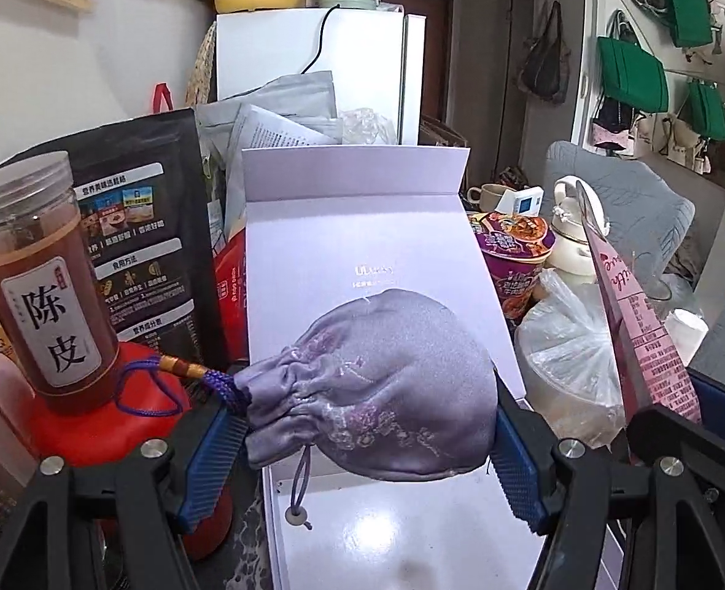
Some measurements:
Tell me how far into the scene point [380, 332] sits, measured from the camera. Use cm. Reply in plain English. The distance between the lens and point [380, 332] is 9.8 centimeters.
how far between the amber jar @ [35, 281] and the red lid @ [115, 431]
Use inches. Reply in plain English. Taking depth into account, the amber jar @ [35, 281] and the red lid @ [115, 431] are 3.2 inches apart.
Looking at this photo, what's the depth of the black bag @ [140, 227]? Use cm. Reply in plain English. The distance between the lens and the black bag @ [140, 227] is 22.0 centimeters.
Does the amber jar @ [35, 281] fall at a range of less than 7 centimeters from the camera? No
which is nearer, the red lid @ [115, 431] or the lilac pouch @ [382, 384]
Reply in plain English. Measured from the camera, the closer of the red lid @ [115, 431] and the lilac pouch @ [382, 384] is the lilac pouch.
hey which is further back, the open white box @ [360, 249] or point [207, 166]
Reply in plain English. Out of the open white box @ [360, 249] and point [207, 166], the one further from the camera is point [207, 166].
